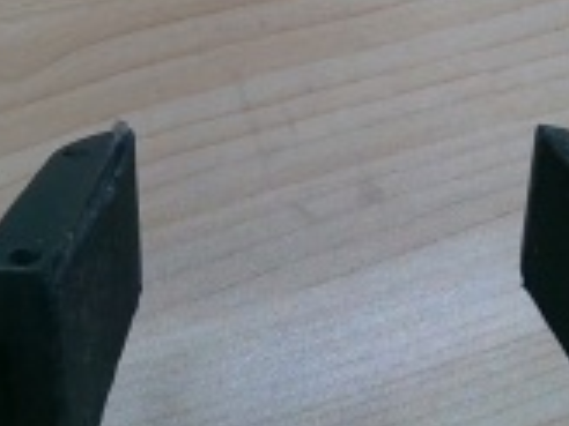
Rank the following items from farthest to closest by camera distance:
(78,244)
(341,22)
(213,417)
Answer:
(341,22), (213,417), (78,244)

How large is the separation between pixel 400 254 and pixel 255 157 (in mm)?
39

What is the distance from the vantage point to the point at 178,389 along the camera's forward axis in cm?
15.0

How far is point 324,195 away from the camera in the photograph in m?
0.170

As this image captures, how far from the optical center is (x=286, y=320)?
0.515 ft

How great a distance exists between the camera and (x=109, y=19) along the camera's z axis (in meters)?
0.187

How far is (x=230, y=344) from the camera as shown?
15.4 centimetres

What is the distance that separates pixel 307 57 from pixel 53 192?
11.3 centimetres

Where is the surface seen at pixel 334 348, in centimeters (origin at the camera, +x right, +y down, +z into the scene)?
(1.0, 2.7, 15.6)

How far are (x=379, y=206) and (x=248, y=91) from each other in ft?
0.139

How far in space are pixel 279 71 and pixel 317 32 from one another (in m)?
0.016

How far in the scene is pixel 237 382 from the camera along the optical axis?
0.151m

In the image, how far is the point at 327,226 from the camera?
0.167 meters

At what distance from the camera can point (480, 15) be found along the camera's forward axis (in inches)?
7.73

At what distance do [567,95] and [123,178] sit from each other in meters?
0.133

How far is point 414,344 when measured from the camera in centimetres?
15.7

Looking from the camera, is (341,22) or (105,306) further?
(341,22)

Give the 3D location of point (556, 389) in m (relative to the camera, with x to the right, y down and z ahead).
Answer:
(0.054, 0.035, 0.155)

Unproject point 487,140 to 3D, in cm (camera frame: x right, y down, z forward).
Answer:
(4.8, -1.7, 17.9)

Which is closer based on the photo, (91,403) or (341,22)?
(91,403)

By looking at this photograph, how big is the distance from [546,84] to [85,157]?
134mm

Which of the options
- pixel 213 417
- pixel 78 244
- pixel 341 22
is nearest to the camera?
pixel 78 244

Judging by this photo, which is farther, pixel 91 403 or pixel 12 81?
pixel 12 81
